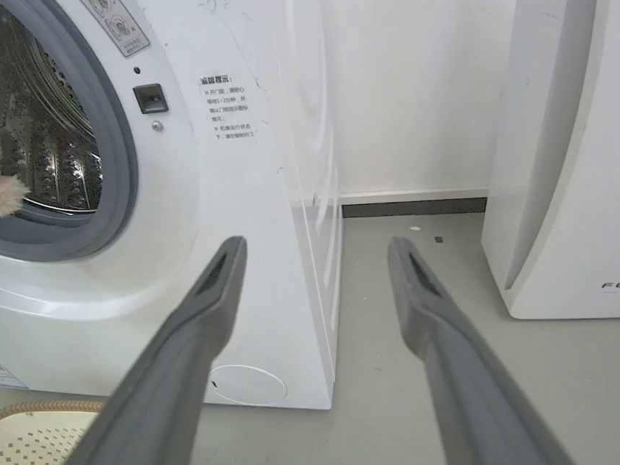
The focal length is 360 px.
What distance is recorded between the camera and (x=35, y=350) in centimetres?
51.8

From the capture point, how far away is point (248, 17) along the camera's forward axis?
223 mm

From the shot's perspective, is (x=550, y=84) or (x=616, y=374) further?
(x=616, y=374)

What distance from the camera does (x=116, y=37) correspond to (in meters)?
0.256

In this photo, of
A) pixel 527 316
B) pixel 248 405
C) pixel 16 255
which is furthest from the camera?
pixel 527 316

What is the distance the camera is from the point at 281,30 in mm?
296

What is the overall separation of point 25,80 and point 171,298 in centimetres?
41.2

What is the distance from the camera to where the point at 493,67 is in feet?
2.204

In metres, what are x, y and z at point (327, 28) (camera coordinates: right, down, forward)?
(0.033, -0.389, 0.672)

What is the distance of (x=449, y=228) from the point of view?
2.826 feet

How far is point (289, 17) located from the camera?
33.5 cm

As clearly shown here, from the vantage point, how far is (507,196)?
0.578m

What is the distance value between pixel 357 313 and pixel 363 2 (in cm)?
57.9

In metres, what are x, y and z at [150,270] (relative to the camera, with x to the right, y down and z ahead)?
(-0.183, 0.043, 0.407)

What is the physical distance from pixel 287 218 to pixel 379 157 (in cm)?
56.6

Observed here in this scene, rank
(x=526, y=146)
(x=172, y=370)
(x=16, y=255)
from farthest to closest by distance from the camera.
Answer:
(x=526, y=146) > (x=16, y=255) > (x=172, y=370)

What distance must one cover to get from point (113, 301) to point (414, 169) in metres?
0.666

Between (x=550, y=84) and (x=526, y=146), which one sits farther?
(x=526, y=146)

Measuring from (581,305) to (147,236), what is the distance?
65.9 cm

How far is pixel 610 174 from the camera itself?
1.361ft

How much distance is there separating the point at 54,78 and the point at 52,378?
1.572 ft

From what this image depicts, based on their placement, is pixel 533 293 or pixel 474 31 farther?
pixel 474 31

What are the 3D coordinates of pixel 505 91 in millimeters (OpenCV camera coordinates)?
(303, -220, 546)
